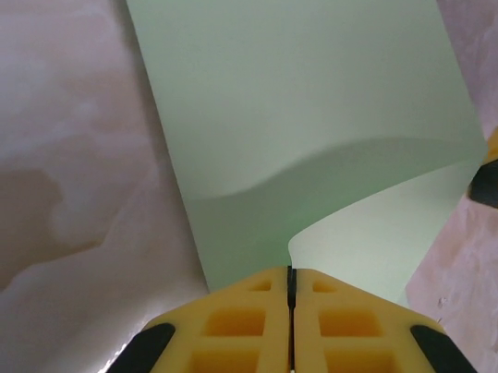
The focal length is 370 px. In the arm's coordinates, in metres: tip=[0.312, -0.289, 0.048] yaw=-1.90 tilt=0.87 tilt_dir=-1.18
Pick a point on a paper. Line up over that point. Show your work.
Paper: at (296, 68)
Where the gripper would land: (236, 268)
Error right in the image ~ 0.017 m
Error up in the image ~ 0.065 m
Image right, in the arm's axes = (cos(yaw), sin(yaw)) = (cos(-1.90), sin(-1.90)) = (-0.323, -0.946)
Image up, in the arm's axes = (-sin(yaw), cos(yaw)) = (0.946, -0.323)
Move = error right * image right + error up * image up = 0.017 * (-0.323, -0.946) + 0.065 * (0.946, -0.323) = (0.056, -0.037) m
Target = tip + move = (0.312, -0.289) + (0.056, -0.037) = (0.368, -0.326) m
Distance to move = sqrt(0.056**2 + (-0.037)**2) = 0.067 m
Lined up already (within 0.02 m)? 0.067 >= 0.02, so no
